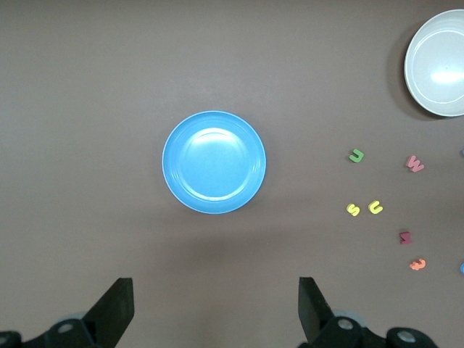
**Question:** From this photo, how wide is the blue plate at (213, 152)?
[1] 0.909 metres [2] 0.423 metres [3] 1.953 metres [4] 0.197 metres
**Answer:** [4] 0.197 metres

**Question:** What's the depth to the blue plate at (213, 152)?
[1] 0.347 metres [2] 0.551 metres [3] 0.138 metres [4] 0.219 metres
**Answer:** [2] 0.551 metres

